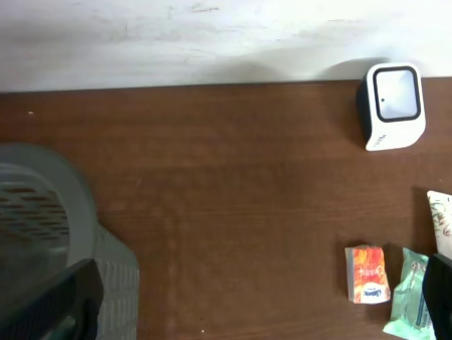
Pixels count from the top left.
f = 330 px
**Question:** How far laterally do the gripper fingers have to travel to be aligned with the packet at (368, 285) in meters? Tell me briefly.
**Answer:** Roughly 0.148m right for the packet at (368, 285).

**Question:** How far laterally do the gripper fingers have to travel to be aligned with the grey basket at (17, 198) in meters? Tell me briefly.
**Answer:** Roughly 0.215m left for the grey basket.

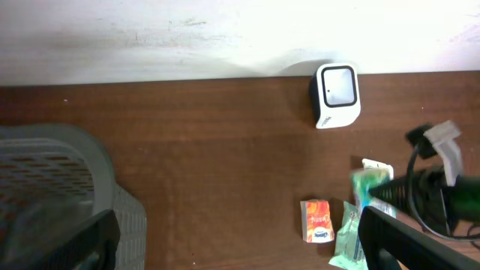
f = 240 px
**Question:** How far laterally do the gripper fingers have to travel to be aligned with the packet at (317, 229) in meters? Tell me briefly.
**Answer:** Roughly 0.145m right for the packet at (317, 229).

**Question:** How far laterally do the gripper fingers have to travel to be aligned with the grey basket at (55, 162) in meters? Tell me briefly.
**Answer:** Roughly 0.215m left for the grey basket.

